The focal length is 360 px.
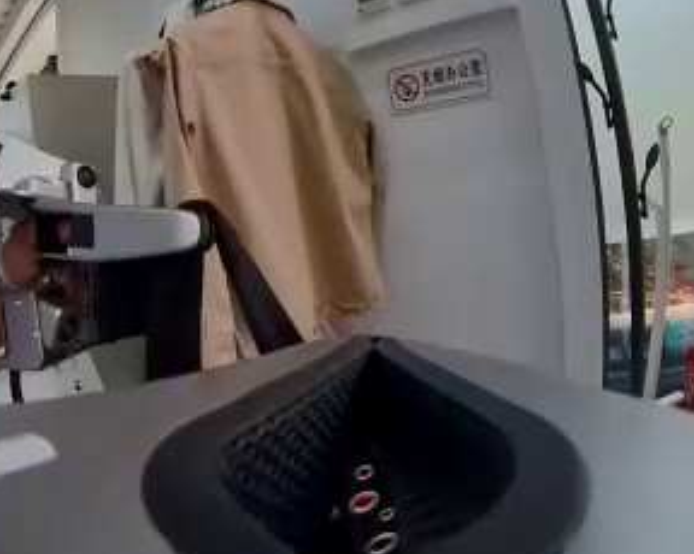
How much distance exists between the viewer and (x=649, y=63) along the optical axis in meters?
0.70

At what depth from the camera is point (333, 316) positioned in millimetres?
918

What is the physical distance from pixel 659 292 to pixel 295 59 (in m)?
1.06

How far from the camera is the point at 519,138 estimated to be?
2.324ft

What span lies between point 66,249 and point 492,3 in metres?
0.82

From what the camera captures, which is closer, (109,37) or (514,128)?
(514,128)

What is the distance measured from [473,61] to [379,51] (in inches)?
9.63

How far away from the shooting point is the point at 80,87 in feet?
3.68

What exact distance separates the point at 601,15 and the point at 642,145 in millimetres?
658

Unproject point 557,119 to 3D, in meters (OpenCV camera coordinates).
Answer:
(0.443, -0.308, 0.628)

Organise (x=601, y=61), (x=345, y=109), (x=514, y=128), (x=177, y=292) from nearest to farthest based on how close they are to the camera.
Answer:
1. (x=177, y=292)
2. (x=601, y=61)
3. (x=514, y=128)
4. (x=345, y=109)

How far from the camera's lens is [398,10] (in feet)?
2.20

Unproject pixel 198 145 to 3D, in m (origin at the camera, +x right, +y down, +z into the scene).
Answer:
(-0.256, -0.209, 0.568)

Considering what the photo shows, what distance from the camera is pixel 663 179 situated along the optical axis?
24.70 inches

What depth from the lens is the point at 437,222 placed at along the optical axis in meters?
0.89

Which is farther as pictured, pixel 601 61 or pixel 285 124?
pixel 285 124

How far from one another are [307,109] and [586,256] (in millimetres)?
710

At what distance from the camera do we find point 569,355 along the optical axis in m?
0.83

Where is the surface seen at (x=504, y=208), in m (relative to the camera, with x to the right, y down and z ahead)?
(0.368, -0.147, 0.792)

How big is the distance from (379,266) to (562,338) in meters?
0.52

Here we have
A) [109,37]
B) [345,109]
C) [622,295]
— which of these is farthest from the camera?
[109,37]

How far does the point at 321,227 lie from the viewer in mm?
815
